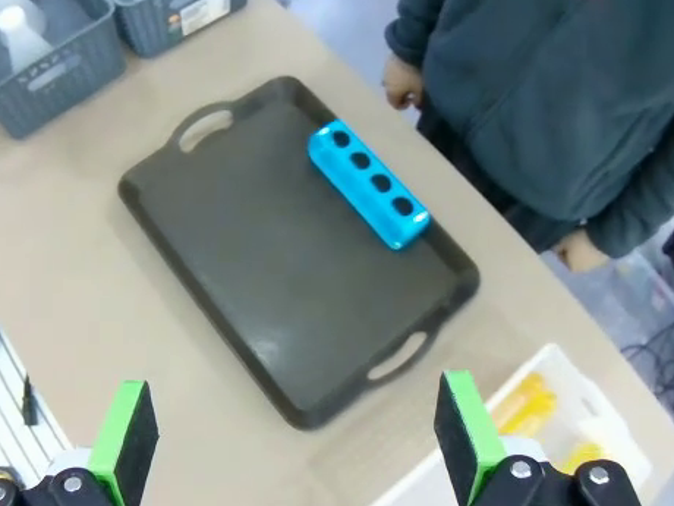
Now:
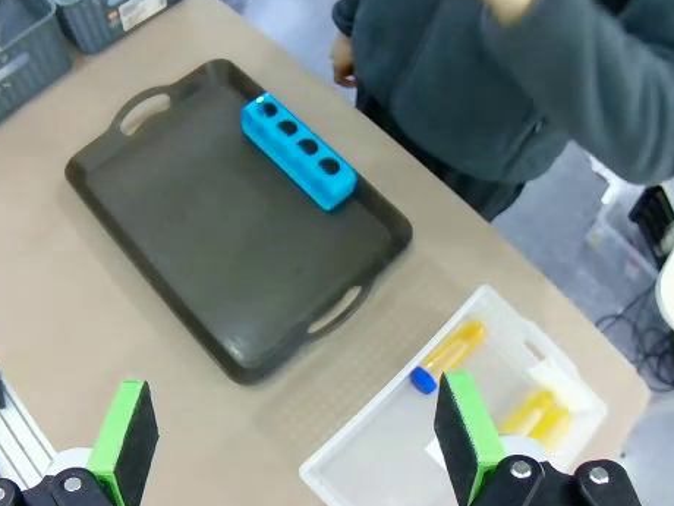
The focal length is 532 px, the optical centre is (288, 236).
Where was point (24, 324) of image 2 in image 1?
[67, 349]
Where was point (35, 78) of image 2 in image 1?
[86, 80]
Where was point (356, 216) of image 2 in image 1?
[424, 258]
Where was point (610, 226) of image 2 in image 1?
[642, 257]
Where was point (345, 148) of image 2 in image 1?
[414, 184]
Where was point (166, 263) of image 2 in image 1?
[224, 295]
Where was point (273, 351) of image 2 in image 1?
[333, 395]
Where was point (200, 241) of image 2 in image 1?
[261, 274]
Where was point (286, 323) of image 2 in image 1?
[348, 367]
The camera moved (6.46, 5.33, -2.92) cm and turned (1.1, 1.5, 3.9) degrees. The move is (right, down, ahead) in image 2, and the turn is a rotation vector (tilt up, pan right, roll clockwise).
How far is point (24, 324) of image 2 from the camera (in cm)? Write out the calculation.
Match in image 1: (67, 349)
Lens distortion: too large to triangulate
Depth by eye ≈ 61.3 cm
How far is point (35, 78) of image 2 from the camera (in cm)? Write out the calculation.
Match in image 1: (86, 80)
Lens distortion: too large to triangulate
Depth by eye ≈ 72.8 cm
